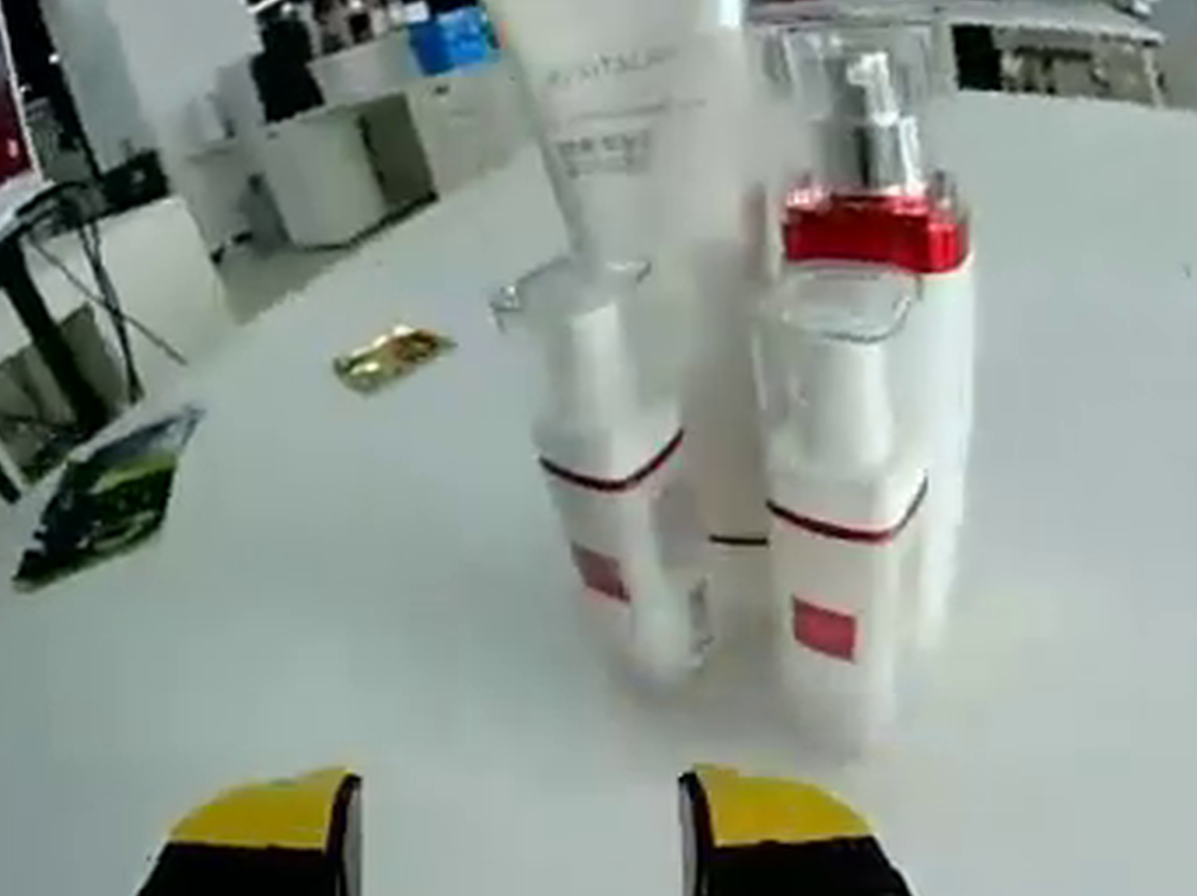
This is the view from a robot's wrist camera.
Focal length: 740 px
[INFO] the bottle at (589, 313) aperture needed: 31 mm
